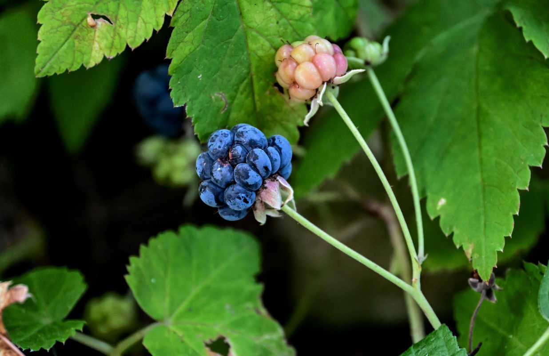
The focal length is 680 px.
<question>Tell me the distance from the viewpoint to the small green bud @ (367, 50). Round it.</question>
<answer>The depth is 0.11 m.</answer>
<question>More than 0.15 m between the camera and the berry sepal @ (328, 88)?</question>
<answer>Nope.</answer>
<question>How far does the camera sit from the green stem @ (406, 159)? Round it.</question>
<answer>0.11 m, roughly.</answer>
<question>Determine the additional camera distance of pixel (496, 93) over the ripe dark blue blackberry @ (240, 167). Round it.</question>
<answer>Pixel (496, 93) sits 0.02 m further back.</answer>
